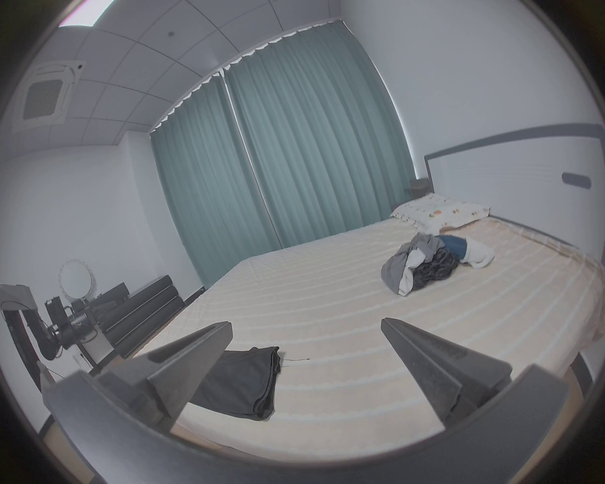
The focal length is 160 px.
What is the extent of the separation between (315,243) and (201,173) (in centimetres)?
181.9

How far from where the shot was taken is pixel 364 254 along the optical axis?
0.885 meters

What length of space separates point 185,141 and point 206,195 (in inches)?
35.76

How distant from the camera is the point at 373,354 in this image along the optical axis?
13.19 inches

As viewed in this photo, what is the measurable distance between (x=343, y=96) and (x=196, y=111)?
194.3 centimetres

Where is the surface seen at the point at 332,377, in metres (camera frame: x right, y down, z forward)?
(0.073, 0.318, 0.316)

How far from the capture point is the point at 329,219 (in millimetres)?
1795

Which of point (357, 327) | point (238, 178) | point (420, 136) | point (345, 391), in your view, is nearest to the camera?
point (345, 391)

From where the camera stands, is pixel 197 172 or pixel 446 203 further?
pixel 197 172

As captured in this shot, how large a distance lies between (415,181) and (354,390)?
1836 mm

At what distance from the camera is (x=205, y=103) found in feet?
5.150

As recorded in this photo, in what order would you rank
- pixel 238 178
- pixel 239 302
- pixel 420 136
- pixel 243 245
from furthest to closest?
pixel 243 245 > pixel 238 178 > pixel 420 136 > pixel 239 302

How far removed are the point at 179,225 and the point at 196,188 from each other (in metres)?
0.712

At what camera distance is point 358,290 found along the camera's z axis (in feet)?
1.989

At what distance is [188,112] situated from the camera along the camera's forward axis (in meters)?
1.645

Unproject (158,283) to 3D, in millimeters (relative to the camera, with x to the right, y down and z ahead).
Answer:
(-2018, 572, 1801)

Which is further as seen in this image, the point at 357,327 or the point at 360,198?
the point at 360,198

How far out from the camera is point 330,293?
65.5cm

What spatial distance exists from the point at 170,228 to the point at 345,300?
2769 millimetres

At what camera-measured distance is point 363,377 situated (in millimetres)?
288

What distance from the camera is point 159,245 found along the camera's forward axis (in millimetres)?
1917

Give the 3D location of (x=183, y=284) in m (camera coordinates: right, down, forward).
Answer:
(-1.841, 0.651, 2.155)

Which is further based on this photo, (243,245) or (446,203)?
(243,245)
